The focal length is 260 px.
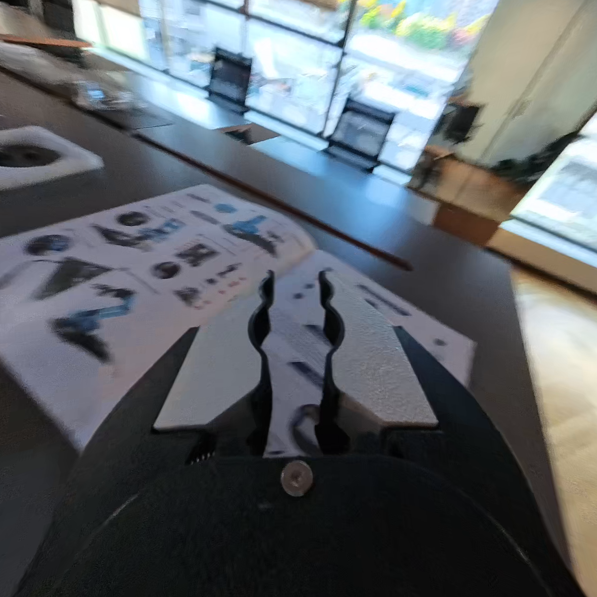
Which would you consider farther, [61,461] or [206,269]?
[206,269]

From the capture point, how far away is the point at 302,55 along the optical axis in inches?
113.26

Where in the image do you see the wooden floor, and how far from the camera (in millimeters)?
(562, 372), 1818 millimeters

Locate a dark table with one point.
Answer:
[377, 201]

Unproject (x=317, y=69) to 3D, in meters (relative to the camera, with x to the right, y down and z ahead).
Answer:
(0.220, -2.556, 2.883)

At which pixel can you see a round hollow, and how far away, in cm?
[34,157], 34.3 cm

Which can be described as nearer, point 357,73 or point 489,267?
point 489,267

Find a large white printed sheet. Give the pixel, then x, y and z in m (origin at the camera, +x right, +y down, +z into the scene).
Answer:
[125,281], at (-0.151, -0.015, 0.229)

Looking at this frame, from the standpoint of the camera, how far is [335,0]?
97.94 inches

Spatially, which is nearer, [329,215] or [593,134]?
[329,215]

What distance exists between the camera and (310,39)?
2753 mm

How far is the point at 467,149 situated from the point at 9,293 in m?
2.877

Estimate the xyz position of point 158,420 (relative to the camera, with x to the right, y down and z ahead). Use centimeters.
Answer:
(-3.4, 3.0, 6.5)

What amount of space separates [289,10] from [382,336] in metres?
3.982

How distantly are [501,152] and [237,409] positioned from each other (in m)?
2.891

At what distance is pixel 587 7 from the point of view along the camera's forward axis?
5.049 ft

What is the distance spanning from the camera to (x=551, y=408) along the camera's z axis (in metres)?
1.582

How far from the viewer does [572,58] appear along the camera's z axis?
65.73 inches

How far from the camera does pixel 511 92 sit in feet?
6.158

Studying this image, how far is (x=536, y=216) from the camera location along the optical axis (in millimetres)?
2736

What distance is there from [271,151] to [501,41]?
1.782 m
